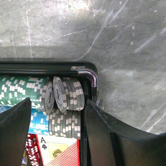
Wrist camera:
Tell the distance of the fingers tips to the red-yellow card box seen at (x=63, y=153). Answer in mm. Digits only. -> 124
